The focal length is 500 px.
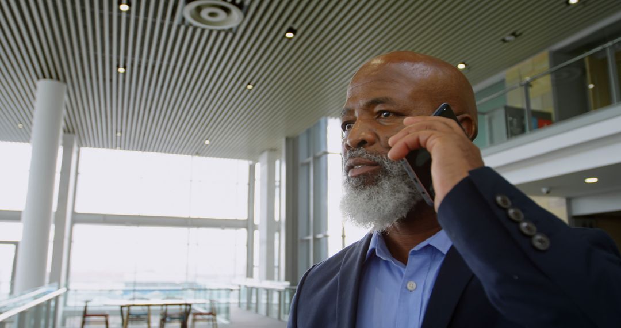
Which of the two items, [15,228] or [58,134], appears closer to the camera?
[58,134]

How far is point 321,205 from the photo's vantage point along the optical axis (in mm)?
14352

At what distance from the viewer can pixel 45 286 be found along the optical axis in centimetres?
895

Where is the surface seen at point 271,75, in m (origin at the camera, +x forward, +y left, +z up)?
(9.82, 0.76, 1.74)

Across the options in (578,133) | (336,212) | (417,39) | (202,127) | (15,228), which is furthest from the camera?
(15,228)

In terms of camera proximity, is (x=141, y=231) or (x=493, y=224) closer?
(x=493, y=224)

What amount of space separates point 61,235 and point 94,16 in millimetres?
8531

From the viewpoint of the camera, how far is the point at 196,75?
9.90 metres

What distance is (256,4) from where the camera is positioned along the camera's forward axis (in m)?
7.14

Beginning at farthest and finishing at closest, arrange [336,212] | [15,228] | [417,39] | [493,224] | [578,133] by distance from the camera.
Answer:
[15,228] → [417,39] → [578,133] → [336,212] → [493,224]

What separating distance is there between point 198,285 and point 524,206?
1397cm

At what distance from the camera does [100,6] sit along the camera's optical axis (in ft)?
24.0

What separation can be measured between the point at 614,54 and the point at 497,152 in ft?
7.70

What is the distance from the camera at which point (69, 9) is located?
7.28 metres

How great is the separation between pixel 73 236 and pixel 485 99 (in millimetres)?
14984

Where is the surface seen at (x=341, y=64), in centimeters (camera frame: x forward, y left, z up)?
(927, -58, 184)

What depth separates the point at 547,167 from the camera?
25.2 ft

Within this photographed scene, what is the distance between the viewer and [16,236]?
16.8 metres

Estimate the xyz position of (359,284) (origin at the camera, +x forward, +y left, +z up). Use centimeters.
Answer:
(91, -9, -22)

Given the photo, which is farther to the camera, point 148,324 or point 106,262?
point 106,262

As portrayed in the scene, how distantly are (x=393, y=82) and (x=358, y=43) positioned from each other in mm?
7693

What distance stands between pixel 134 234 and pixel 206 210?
2.79 m

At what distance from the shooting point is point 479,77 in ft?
33.2
